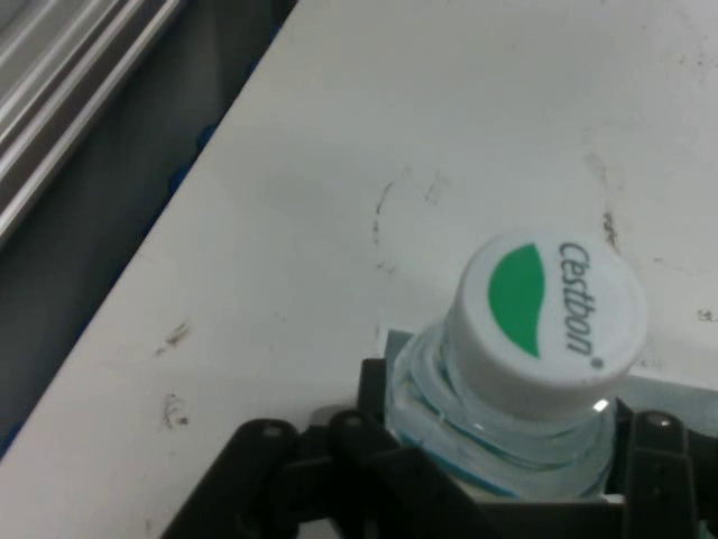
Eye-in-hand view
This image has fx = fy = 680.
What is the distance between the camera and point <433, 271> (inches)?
11.8 inches or so.
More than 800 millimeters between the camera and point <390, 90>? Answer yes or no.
no
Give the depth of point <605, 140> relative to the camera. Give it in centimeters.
34.6 centimeters.
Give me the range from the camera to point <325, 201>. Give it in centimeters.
It's roughly 32.1 centimeters from the lens.
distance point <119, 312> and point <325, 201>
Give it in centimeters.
Roughly 10.5 centimeters in a straight line.
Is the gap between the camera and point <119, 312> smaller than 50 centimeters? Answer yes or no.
yes
